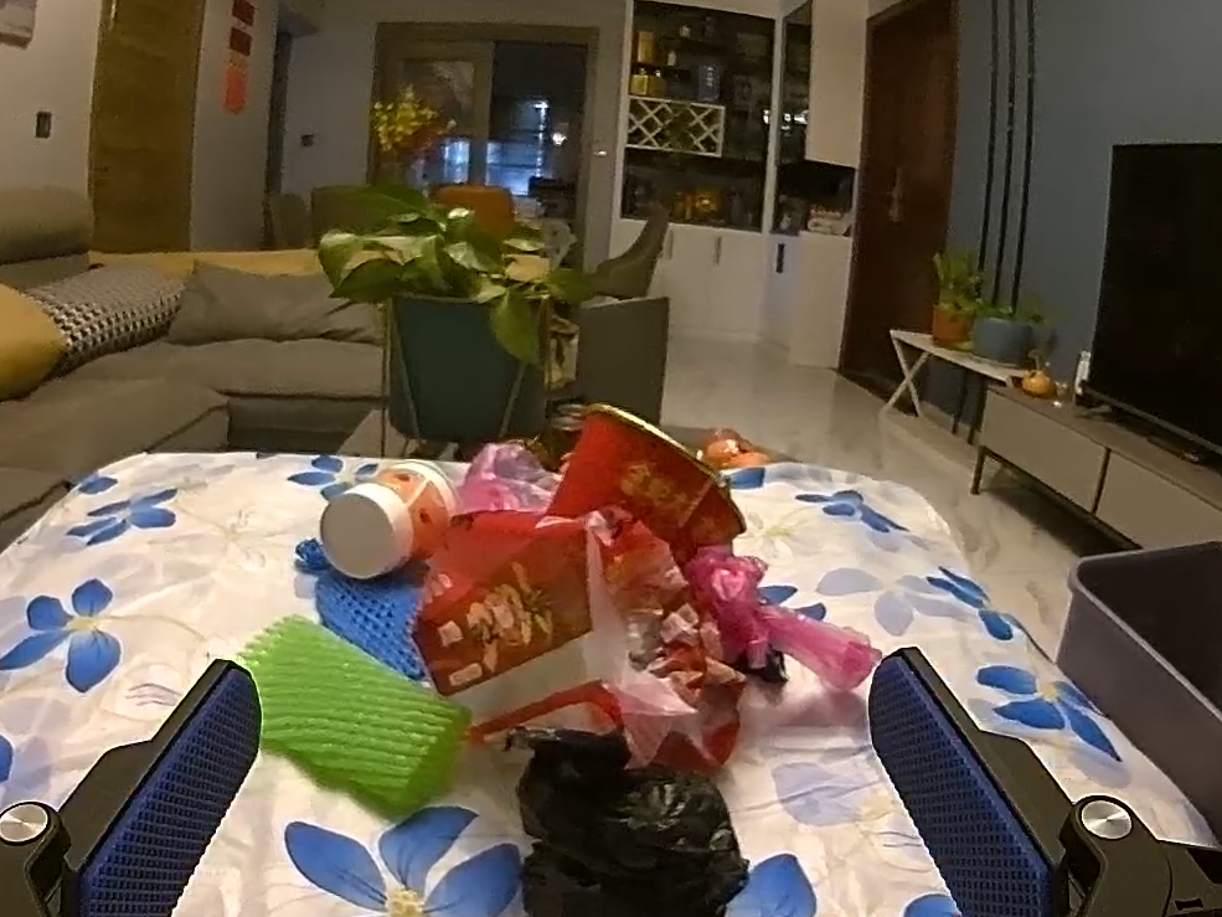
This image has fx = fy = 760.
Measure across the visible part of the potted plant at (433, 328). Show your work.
Physical size ≈ 23.8 cm
Edge pixels: (397, 427), (475, 214)
Size in pixels = √((475 - 397)² + (427 - 214)²) = 227 px
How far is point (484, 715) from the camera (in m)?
0.328
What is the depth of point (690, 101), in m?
4.741
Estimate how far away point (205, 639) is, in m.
0.367
